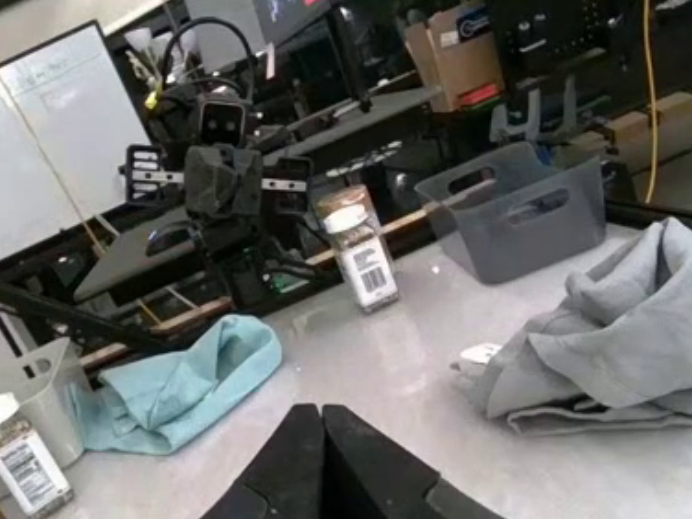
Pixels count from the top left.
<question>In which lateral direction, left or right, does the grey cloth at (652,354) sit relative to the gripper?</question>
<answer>Right, I think.</answer>
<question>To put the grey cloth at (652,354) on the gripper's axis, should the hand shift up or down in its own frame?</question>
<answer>Move down.</answer>
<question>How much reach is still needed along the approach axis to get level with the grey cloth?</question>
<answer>Roughly 0.179 meters ahead of the tips.</answer>
